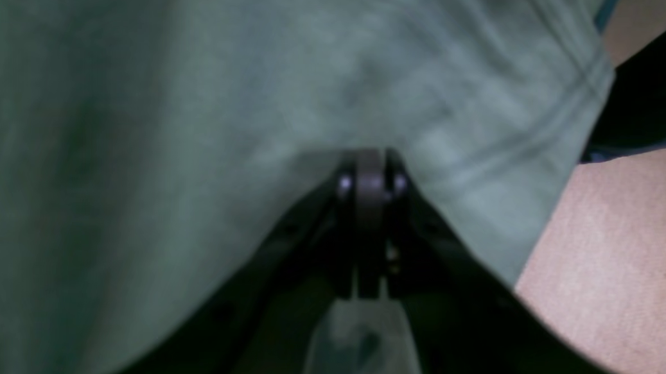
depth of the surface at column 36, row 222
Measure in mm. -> 119 mm
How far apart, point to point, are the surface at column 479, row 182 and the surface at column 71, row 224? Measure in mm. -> 145 mm
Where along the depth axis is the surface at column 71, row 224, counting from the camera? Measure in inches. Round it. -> 5 in
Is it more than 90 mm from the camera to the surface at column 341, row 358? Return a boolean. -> true
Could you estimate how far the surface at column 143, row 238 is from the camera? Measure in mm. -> 121 mm
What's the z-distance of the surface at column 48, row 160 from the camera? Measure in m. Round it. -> 0.12 m
